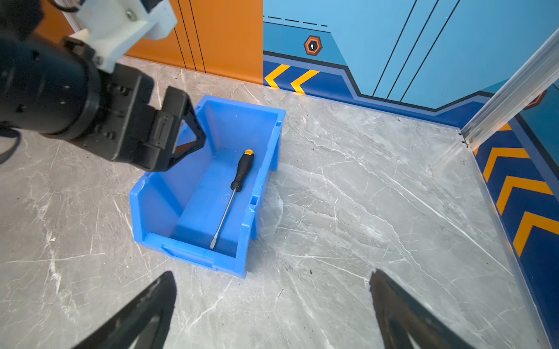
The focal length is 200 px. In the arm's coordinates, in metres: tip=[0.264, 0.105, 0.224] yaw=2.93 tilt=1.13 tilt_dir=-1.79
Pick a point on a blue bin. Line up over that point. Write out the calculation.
Blue bin: at (179, 199)
Where the gripper would land: (268, 314)
Gap right in the picture ≈ -0.147 m
Gap up in the picture ≈ 0.144 m
Picture right, in the arm's axes = (cos(yaw), sin(yaw)) = (cos(2.93), sin(2.93)) = (-0.978, 0.210)
Picture up, in the arm's axes = (-sin(yaw), cos(yaw)) = (-0.210, -0.978)
Move = gap right × picture right + gap up × picture up = -0.147 × (-0.978, 0.210) + 0.144 × (-0.210, -0.978) = (0.114, -0.172) m
Target = tip + move = (0.264, 0.105) + (0.114, -0.172) = (0.378, -0.067) m
Length of the move = √(0.114² + (-0.172)²) = 0.206 m
Already lined up (within 0.02 m)? 0.206 ≥ 0.02, so no
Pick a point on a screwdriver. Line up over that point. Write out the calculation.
Screwdriver: at (247, 159)
Where the gripper would land: (268, 314)
Gap right in the picture ≈ -0.041 m
Gap up in the picture ≈ 0.230 m
Picture right, in the arm's axes = (cos(yaw), sin(yaw)) = (cos(2.93), sin(2.93)) = (-0.978, 0.210)
Picture up, in the arm's axes = (-sin(yaw), cos(yaw)) = (-0.210, -0.978)
Move = gap right × picture right + gap up × picture up = -0.041 × (-0.978, 0.210) + 0.230 × (-0.210, -0.978) = (-0.008, -0.234) m
Target = tip + move = (0.264, 0.105) + (-0.008, -0.234) = (0.256, -0.129) m
Length of the move = √((-0.008)² + (-0.234)²) = 0.234 m
Already lined up (within 0.02 m)? 0.234 ≥ 0.02, so no
